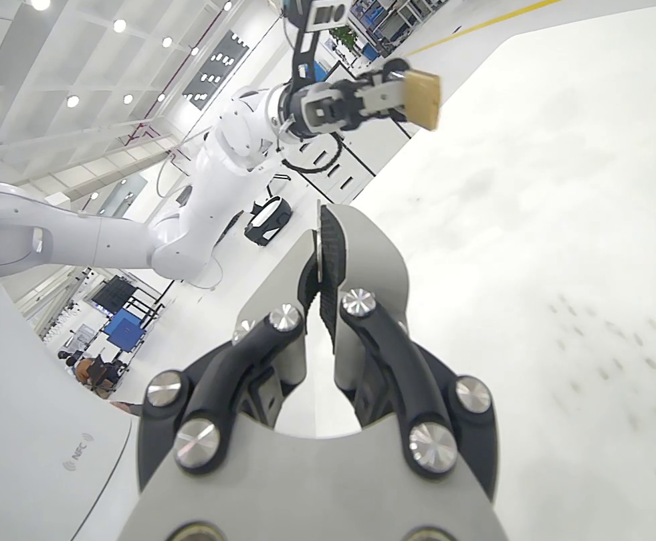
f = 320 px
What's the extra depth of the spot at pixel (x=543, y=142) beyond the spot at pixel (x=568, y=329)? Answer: Around 12.0 centimeters
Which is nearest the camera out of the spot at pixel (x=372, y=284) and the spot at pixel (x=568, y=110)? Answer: The spot at pixel (x=372, y=284)
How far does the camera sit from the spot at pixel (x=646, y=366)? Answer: Around 17.8 centimeters
